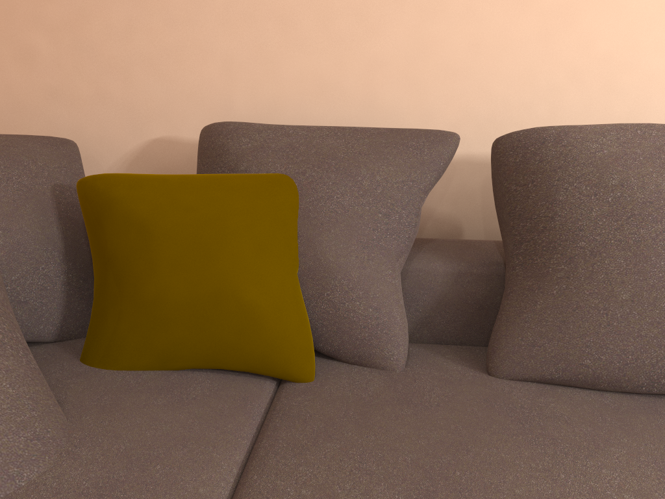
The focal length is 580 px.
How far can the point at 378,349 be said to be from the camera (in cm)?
136

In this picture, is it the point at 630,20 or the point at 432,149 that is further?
the point at 630,20

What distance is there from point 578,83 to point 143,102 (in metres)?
1.39

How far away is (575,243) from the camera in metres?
1.26

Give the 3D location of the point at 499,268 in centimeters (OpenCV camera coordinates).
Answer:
(43, 5, 148)

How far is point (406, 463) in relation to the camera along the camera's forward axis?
3.26 feet

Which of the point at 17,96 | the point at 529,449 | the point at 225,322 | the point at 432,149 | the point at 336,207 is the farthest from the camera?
the point at 17,96

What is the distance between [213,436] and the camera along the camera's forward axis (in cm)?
109

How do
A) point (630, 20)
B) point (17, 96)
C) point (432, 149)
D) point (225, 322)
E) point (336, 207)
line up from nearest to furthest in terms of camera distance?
point (225, 322), point (336, 207), point (432, 149), point (630, 20), point (17, 96)

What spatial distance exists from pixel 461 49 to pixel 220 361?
1177 millimetres

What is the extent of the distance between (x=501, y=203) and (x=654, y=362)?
1.59 feet

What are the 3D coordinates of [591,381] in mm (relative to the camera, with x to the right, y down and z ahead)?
(558, 283, 1241)

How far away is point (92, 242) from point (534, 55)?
4.49ft

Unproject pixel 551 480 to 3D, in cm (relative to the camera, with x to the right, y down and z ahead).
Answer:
(36, 38, 94)

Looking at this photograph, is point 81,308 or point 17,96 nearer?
point 81,308

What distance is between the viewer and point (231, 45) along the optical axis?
1840mm

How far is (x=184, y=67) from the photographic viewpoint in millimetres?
1877

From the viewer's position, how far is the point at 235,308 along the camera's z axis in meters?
1.28

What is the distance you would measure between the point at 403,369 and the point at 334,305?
0.22 meters

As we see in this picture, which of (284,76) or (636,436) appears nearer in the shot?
(636,436)

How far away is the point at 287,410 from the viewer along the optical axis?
120 cm

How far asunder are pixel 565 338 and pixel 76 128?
1.68 meters

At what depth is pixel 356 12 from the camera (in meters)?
1.77
